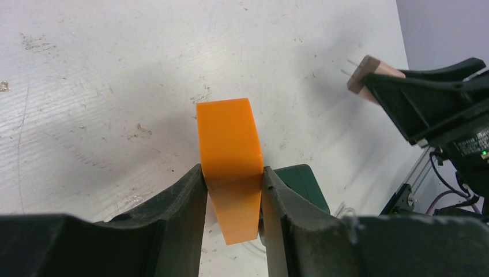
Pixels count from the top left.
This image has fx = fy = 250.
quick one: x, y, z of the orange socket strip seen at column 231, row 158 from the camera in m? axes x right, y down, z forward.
(-0.006, 0.008, 0.122)
